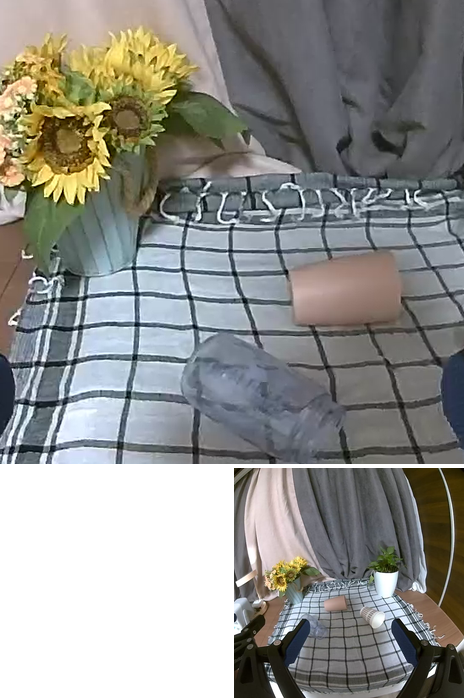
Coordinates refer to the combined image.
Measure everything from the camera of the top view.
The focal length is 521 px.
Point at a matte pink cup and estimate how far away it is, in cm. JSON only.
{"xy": [345, 289], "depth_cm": 49.9}
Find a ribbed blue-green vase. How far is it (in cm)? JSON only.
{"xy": [101, 234], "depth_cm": 58.4}
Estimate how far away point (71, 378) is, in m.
0.456
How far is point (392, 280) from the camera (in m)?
0.493
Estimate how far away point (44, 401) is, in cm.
42.7
